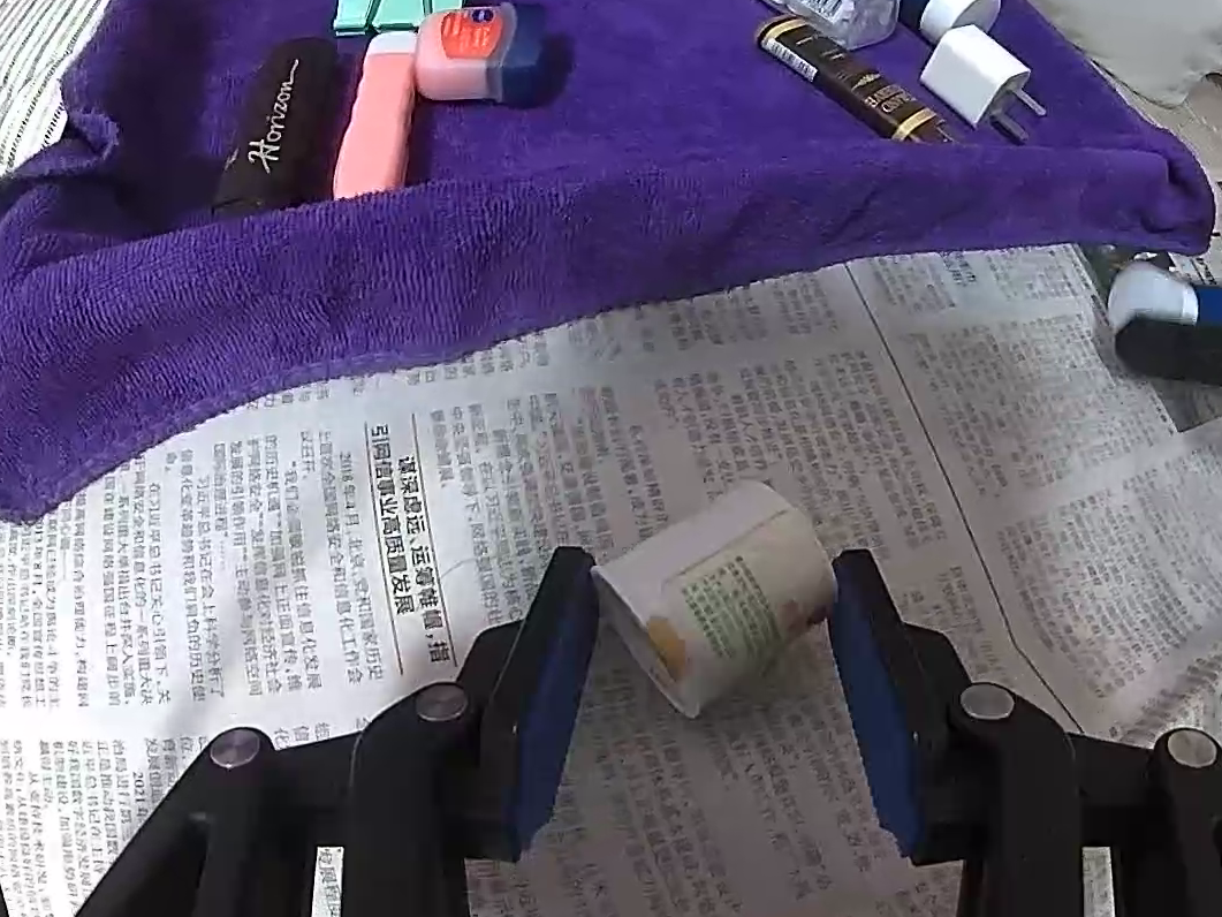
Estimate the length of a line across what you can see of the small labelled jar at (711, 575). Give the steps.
True size ≈ 2.7 cm
Endpoints: (677, 522), (769, 664)
Size in pixels = √((769 − 677)² + (664 − 522)²) = 169 px
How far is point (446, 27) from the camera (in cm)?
16.2
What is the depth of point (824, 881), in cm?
10.3
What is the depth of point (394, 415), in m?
0.13
